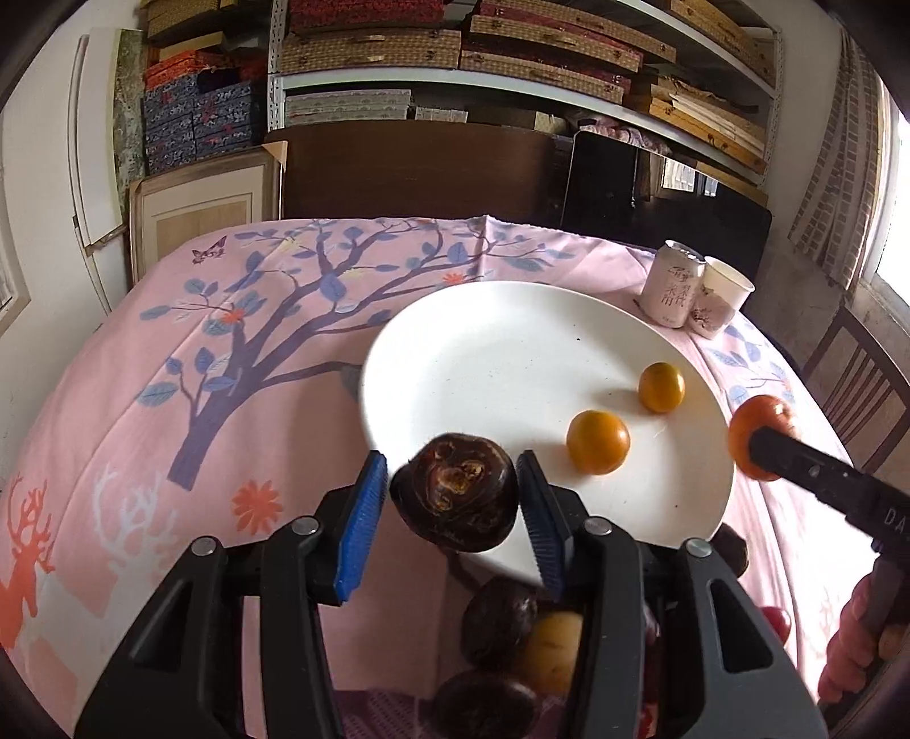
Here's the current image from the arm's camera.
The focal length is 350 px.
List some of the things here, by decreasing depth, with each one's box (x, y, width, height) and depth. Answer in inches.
1. picture frame: [130, 142, 157, 142], 31.9 in
2. white can: [638, 240, 67, 88], 12.3 in
3. white paper cup: [686, 256, 69, 83], 11.6 in
4. white plate: [361, 281, 373, 300], 10.3 in
5. orange tomato: [638, 362, 47, 52], 8.6 in
6. orange tomato: [566, 410, 64, 65], 6.8 in
7. yellow potato: [516, 611, 67, 87], 3.9 in

